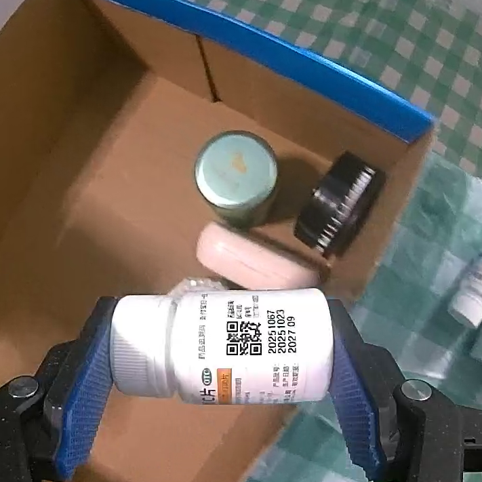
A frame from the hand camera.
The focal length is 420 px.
- If we keep only the pixel columns to the right of the black lens's center, is the white pill bottle @ x=237, y=348's center kept?
- no
- To tow the black lens toward the nearer side edge of the picture, do you pull it left?
- no
- If the white pill bottle @ x=237, y=348 and the black lens swapped places, would the white pill bottle @ x=237, y=348 end up farther from the camera than it is now?
- yes
- If you spun the picture half a turn, which of the white pill bottle @ x=237, y=348 or the black lens would sit higher in the frame?
- the white pill bottle
